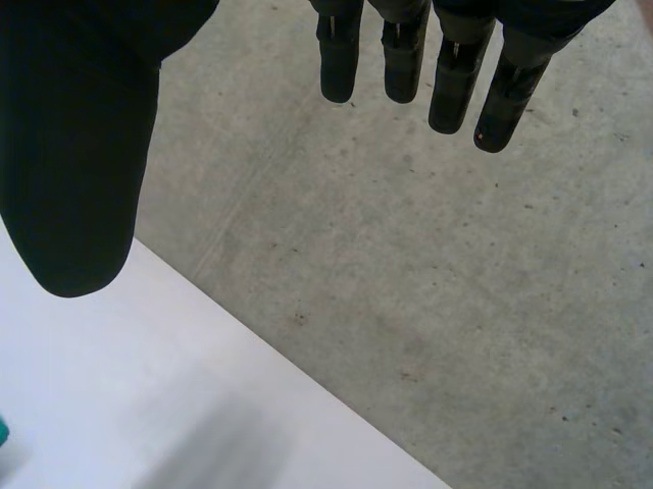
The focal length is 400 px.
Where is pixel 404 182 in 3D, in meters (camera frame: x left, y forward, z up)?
(-0.133, 0.656, 0.095)

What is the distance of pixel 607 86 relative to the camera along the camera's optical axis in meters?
0.577

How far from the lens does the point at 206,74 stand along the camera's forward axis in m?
0.719

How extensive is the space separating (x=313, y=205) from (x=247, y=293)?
203mm

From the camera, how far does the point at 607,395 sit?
60.9cm

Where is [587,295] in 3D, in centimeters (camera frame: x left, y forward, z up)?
(-40.0, 60.3, -8.3)

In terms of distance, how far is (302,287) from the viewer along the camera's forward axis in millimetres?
708

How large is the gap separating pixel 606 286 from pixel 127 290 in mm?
719

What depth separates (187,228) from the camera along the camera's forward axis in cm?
74.9

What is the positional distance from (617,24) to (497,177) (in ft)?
0.869

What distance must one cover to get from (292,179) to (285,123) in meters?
0.097

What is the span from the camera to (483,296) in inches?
25.19

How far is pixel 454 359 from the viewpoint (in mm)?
658

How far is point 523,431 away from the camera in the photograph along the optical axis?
2.108 ft

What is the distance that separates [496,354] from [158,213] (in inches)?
25.39

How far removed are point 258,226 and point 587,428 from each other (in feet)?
2.041

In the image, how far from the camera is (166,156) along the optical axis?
0.748 meters

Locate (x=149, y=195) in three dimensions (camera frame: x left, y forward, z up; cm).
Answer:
(32.9, 76.1, 8.8)
